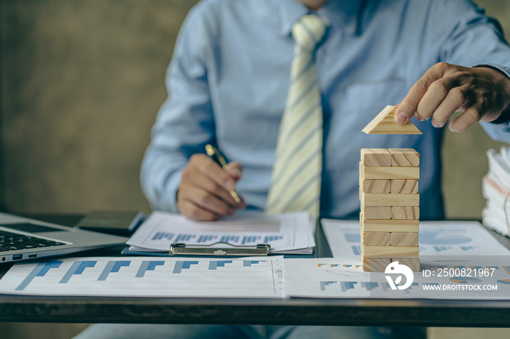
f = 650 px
(1) In this image, which is closer: the single wooden block located at (390, 199) or the document with bar chart located at (227, 233)?
Solution: the single wooden block
(2) Please, the length of the single wooden block located at (390, 199)?
Solution: approximately 5.9cm
(3) Could you figure out which of the yellow and white striped tie located at (299, 129) and the clipboard clip located at (219, 250) is farther away?
Solution: the yellow and white striped tie
